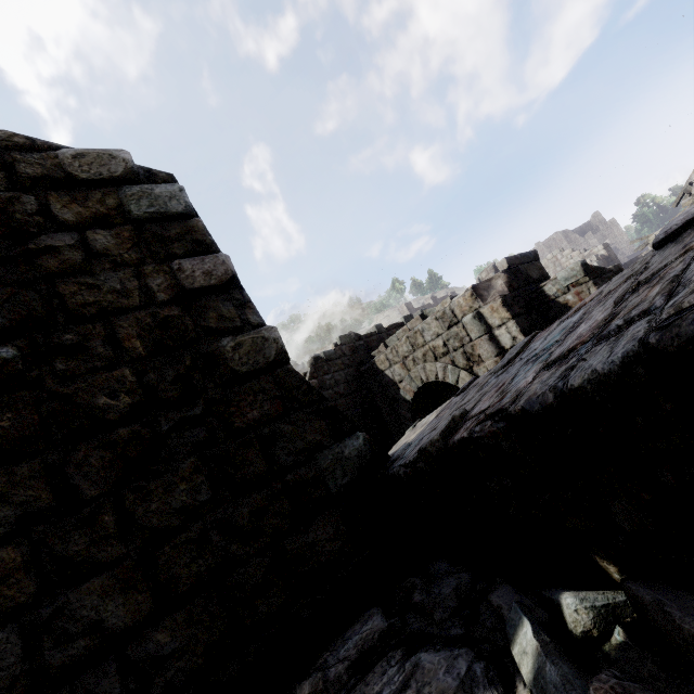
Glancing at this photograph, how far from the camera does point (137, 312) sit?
3162 millimetres

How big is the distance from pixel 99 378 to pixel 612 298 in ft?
11.6

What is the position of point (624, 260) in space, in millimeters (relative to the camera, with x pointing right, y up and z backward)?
(55691, 17329, -69750)

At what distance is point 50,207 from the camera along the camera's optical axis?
3.20 meters

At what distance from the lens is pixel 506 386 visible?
6.55ft

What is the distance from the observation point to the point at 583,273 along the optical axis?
6223 mm

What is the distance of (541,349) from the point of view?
2053 mm

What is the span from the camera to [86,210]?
10.9 ft

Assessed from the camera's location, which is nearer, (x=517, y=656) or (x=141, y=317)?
(x=517, y=656)

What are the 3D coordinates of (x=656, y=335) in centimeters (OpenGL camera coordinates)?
(84, 3, -94)

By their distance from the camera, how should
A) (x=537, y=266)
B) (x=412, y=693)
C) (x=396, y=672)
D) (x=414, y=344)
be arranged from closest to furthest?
1. (x=412, y=693)
2. (x=396, y=672)
3. (x=537, y=266)
4. (x=414, y=344)

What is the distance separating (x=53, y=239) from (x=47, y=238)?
0.15 feet

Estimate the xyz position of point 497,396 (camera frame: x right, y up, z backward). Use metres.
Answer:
(0.86, -0.28, -2.00)

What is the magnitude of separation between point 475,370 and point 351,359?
4565 mm

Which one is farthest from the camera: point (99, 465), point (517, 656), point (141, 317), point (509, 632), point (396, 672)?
point (141, 317)

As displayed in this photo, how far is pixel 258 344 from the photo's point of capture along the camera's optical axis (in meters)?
3.50

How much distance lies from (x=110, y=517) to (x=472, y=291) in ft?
22.4

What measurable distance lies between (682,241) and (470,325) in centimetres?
591

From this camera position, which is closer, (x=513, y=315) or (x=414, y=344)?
(x=513, y=315)

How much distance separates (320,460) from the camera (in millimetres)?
3301

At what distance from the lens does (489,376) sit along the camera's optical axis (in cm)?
292

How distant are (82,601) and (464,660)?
2.44 m

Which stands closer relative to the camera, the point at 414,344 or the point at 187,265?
the point at 187,265
